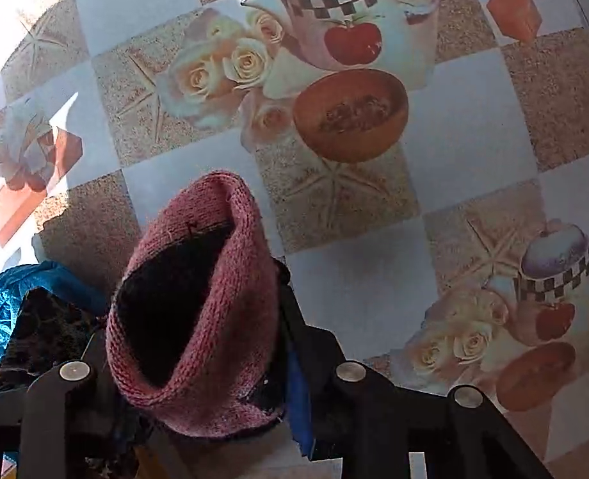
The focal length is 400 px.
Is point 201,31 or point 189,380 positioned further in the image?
point 201,31

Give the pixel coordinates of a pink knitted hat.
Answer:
(202, 302)

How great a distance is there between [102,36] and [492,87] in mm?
197

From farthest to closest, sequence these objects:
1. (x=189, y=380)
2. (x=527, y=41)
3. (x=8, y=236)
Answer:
(x=8, y=236)
(x=527, y=41)
(x=189, y=380)

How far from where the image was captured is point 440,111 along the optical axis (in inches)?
6.52

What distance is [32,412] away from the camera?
0.184 feet

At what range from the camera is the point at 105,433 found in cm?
6.2

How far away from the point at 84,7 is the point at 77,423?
20.4 cm

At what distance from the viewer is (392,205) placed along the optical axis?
6.91 inches

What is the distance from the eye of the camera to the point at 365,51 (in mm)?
163

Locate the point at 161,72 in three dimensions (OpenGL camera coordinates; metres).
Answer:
(-0.062, 0.080, -0.169)

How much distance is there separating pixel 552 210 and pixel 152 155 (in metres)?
0.202

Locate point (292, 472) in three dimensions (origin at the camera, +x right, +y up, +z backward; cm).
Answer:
(0.6, -13.9, -20.7)

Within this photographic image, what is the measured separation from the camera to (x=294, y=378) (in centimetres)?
8.4

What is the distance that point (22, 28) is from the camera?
0.546 ft

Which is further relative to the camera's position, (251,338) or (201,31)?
(201,31)

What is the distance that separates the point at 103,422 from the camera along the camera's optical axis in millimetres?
64

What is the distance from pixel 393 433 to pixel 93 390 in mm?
59
